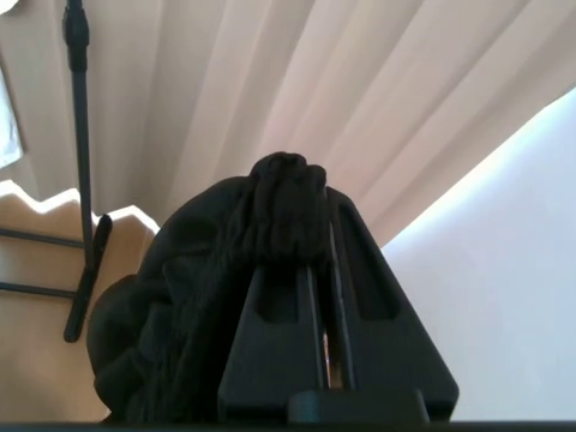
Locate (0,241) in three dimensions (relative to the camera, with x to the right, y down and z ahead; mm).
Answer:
(-842, 76, 1125)

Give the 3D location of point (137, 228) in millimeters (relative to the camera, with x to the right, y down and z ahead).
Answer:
(-509, 43, 1318)

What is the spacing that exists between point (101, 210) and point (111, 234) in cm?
8.4

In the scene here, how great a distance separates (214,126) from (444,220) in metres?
0.74

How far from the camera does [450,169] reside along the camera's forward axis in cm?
112.2

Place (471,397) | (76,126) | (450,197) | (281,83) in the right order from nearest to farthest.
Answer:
(76,126)
(281,83)
(471,397)
(450,197)

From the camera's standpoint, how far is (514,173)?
3.280 ft

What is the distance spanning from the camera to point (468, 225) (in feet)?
3.65

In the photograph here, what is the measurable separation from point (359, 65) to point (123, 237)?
916 mm

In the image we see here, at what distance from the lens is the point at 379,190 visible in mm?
1209

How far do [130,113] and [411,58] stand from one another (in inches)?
26.60

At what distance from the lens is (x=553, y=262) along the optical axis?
0.86 m

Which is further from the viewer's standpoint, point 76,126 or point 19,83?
point 19,83

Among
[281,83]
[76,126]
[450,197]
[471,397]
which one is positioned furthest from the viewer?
[450,197]

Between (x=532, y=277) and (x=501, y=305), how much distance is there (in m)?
0.11

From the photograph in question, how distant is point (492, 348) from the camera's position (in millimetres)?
954

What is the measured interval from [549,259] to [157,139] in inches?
39.09

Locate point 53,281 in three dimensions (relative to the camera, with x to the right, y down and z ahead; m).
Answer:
(-0.681, 0.190, 1.121)

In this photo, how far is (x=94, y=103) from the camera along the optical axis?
2.946ft

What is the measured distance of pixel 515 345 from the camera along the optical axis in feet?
2.96

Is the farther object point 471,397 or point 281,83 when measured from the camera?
point 471,397

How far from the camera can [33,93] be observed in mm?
910

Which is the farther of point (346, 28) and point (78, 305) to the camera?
point (78, 305)
